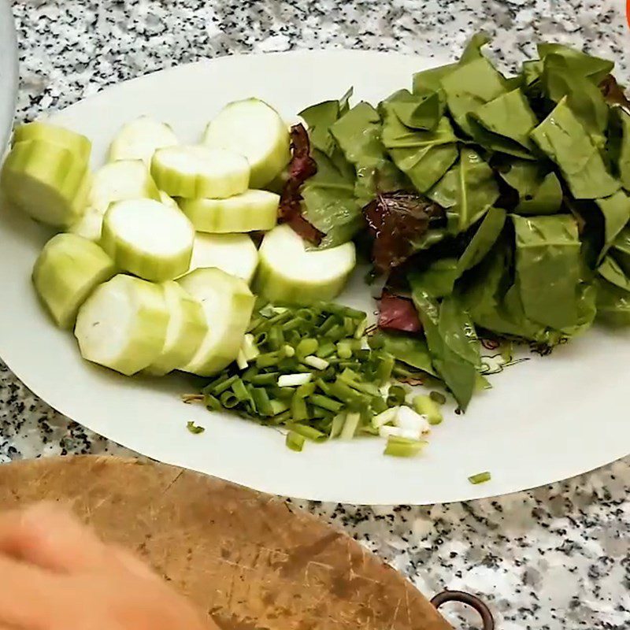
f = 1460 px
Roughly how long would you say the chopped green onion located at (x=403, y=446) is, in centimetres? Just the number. 1.8
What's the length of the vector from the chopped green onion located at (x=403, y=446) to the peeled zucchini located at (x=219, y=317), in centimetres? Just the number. 9.9
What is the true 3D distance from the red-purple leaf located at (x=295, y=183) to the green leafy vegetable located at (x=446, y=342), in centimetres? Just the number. 11.5
